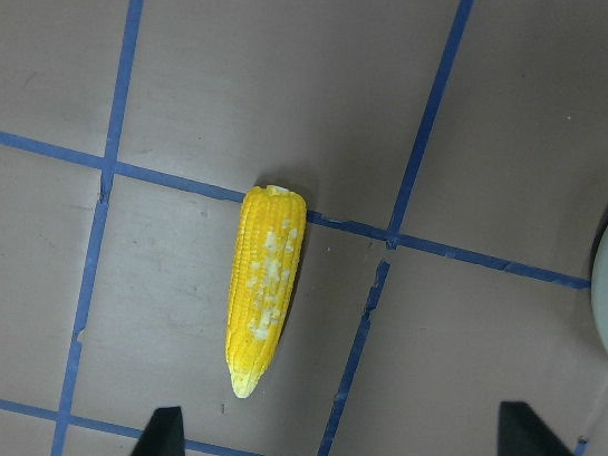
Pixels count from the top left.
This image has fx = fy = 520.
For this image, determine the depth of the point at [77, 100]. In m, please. Roughly 0.40 meters.
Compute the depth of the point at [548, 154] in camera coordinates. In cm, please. Roughly 42 centimeters.
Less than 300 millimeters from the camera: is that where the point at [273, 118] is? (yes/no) No.
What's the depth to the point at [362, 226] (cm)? Roughly 43 centimeters.
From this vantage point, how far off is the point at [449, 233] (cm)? Roughly 44 centimeters.
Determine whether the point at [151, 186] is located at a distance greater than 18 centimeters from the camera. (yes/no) Yes.
